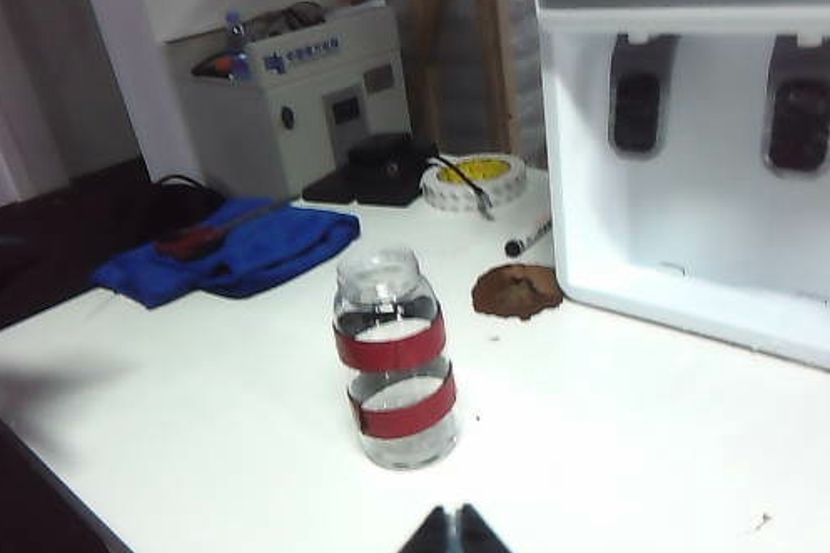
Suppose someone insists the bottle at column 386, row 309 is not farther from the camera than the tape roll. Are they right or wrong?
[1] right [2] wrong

1

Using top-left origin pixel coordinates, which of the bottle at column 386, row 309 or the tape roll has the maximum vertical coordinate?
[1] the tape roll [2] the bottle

2

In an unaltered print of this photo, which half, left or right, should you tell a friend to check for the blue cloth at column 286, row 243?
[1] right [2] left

2

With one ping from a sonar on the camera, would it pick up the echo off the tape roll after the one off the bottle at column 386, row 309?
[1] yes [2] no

1

